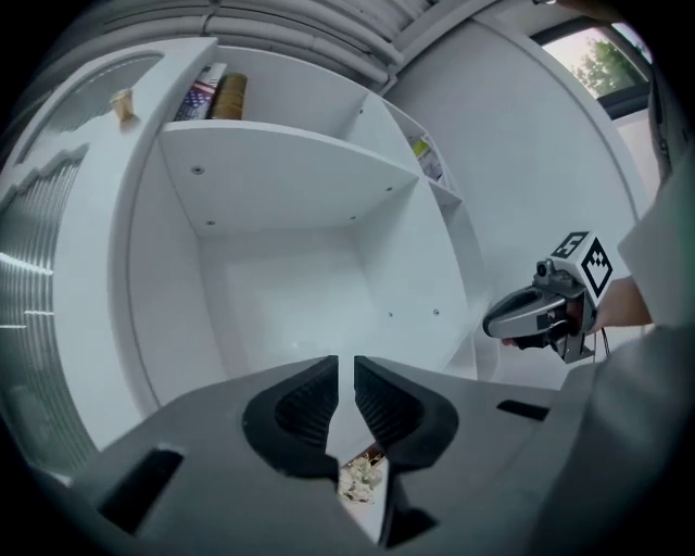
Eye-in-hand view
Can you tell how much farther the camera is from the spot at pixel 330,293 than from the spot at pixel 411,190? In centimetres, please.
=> Close to 9.3 centimetres.
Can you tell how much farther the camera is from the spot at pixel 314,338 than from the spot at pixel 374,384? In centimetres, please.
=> Close to 26.7 centimetres.
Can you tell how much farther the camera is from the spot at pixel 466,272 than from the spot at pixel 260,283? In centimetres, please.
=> Close to 17.5 centimetres.
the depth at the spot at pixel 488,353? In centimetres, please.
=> Around 44.9 centimetres.
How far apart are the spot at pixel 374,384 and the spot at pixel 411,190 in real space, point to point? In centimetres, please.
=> My estimate is 34.5 centimetres.
